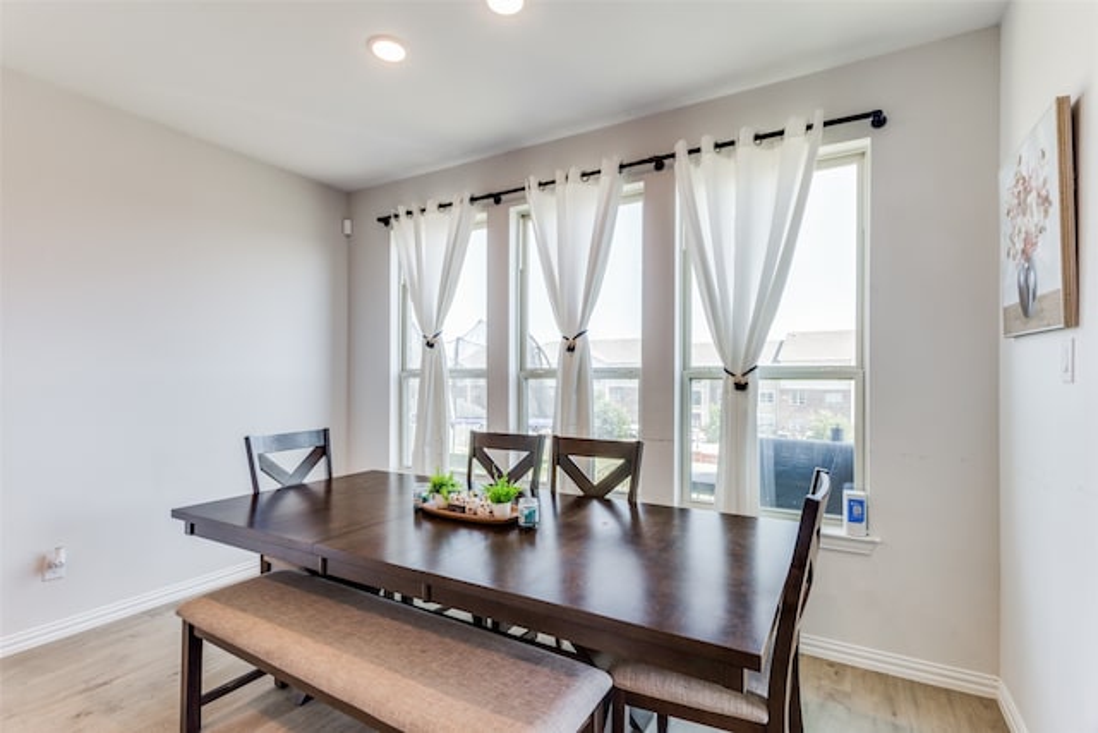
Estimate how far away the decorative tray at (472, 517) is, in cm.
188.0
